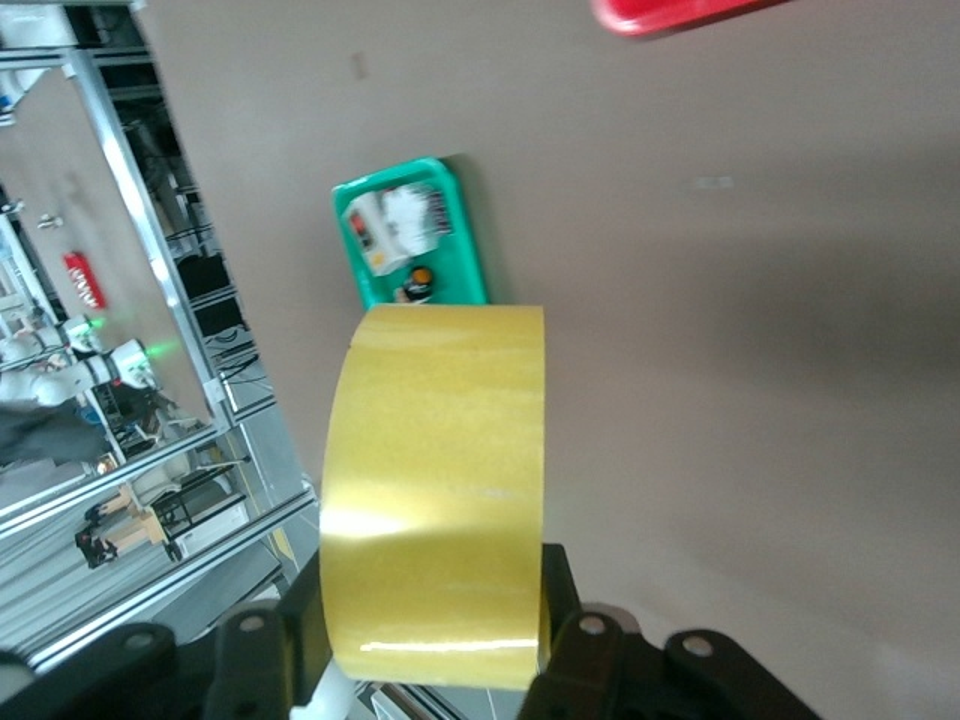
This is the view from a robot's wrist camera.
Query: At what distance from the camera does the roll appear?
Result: about 137 millimetres
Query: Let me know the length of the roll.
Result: about 96 millimetres
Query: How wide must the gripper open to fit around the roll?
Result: about 55 millimetres
